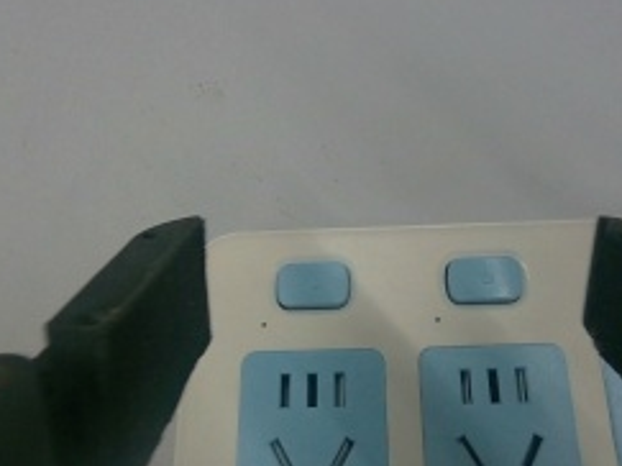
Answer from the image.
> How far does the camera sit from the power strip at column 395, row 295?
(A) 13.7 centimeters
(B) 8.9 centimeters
A
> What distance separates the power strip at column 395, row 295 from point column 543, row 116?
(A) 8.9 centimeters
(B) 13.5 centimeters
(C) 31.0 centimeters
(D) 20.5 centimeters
A
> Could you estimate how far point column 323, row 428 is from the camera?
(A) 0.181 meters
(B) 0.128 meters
B
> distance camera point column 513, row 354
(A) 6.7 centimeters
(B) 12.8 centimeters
B
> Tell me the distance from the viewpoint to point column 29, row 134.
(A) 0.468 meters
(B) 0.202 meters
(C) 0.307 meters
B
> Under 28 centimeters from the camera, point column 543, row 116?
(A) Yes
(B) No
A
